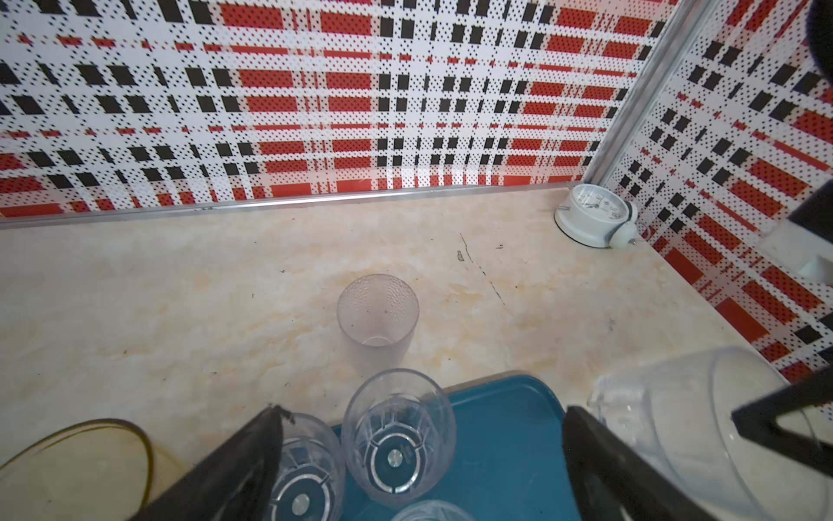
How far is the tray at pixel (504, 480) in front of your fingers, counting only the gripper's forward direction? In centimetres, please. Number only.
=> 10
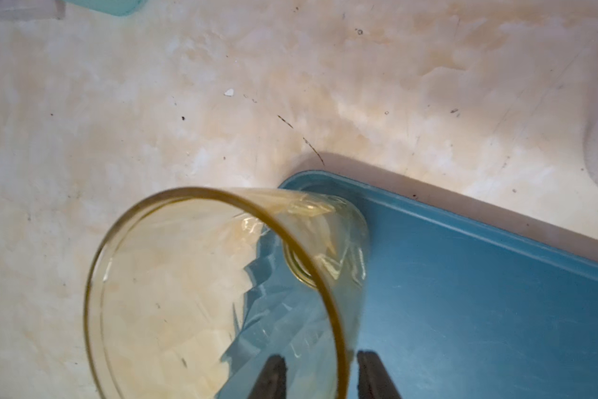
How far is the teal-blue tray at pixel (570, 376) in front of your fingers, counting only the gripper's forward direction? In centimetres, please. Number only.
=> 7
